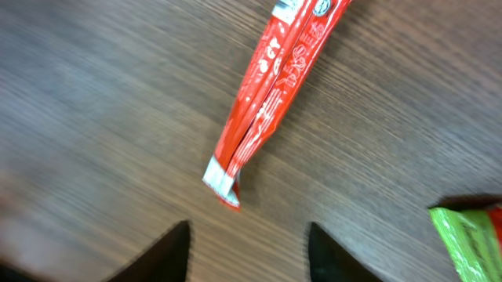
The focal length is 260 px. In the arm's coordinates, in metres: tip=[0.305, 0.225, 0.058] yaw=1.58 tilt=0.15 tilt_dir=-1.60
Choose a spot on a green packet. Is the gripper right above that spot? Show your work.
Green packet: at (469, 227)
Going straight down, the gripper lands at: (265, 150)
Gap right in the picture ≈ 0.117 m
Gap up in the picture ≈ -0.032 m
Picture right, in the arm's axes = (cos(yaw), sin(yaw)) = (cos(1.58), sin(1.58)) = (-0.009, 1.000)
Picture up, in the arm's axes = (-sin(yaw), cos(yaw)) = (-1.000, -0.009)
Move = gap right × picture right + gap up × picture up = 0.117 × (-0.009, 1.000) + (-0.032) × (-1.000, -0.009) = (0.031, 0.117) m
Goal = tip + move = (0.305, 0.225) + (0.031, 0.117) = (0.336, 0.342) m
Distance to move = √(0.031² + 0.117²) = 0.121 m
Lined up (within 0.02 m)? 0.121 ≥ 0.02, so no
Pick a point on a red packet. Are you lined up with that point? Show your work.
Red packet: at (303, 19)
Going straight down, the gripper lands at: (265, 150)
Gap right in the picture ≈ 0.016 m
Gap up in the picture ≈ 0.073 m
Picture right, in the arm's axes = (cos(yaw), sin(yaw)) = (cos(1.58), sin(1.58)) = (-0.009, 1.000)
Picture up, in the arm's axes = (-sin(yaw), cos(yaw)) = (-1.000, -0.009)
Move = gap right × picture right + gap up × picture up = 0.016 × (-0.009, 1.000) + 0.073 × (-1.000, -0.009) = (-0.073, 0.015) m
Goal = tip + move = (0.305, 0.225) + (-0.073, 0.015) = (0.232, 0.240) m
Distance to move = √((-0.073)² + 0.015²) = 0.075 m
Lined up (within 0.02 m)? 0.075 ≥ 0.02, so no
